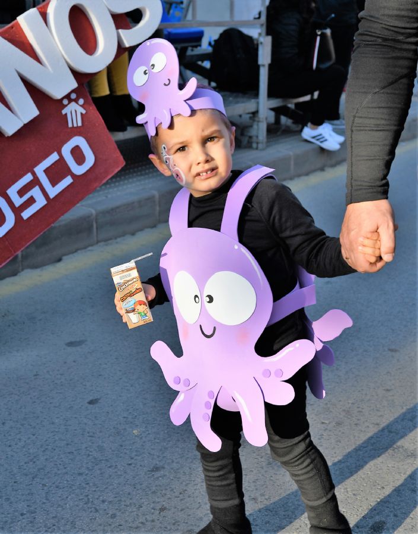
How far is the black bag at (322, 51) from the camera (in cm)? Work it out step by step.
Opposite edges: (323, 28), (323, 68)
Actual size ≈ 35.8 cm
Size in the image = 68 − 28 = 40 px
Focal length ≈ 780 px
Depth = focal length × actual size ÷ size in the image = 780 × 35.8 ÷ 40 = 698.1 cm
